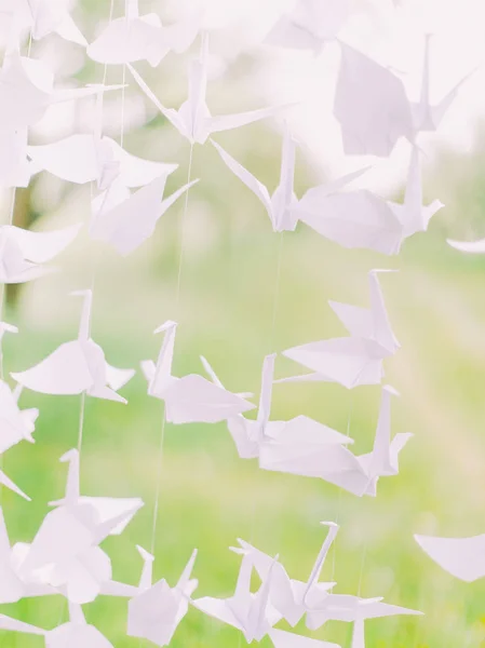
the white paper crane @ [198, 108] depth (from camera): 98 centimetres
